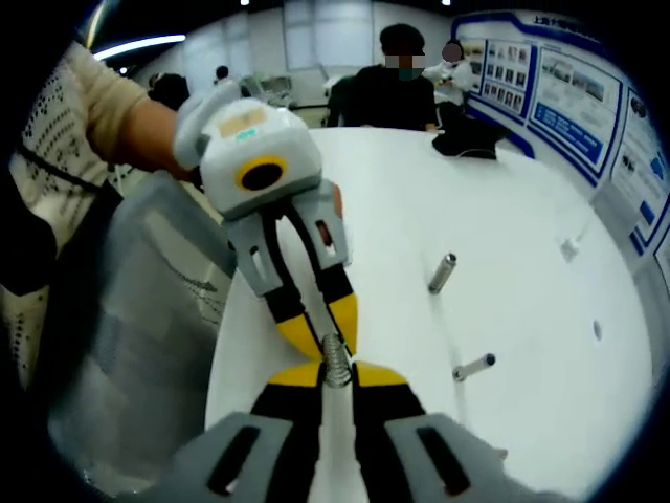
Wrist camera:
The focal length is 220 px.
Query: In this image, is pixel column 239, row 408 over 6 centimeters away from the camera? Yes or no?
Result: yes
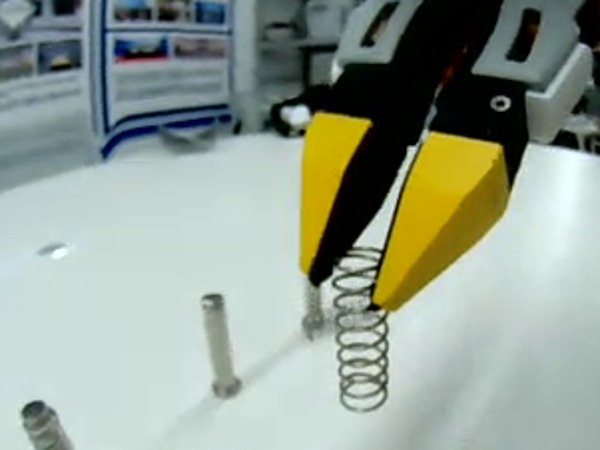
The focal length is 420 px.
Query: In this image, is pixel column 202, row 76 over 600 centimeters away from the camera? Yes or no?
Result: no
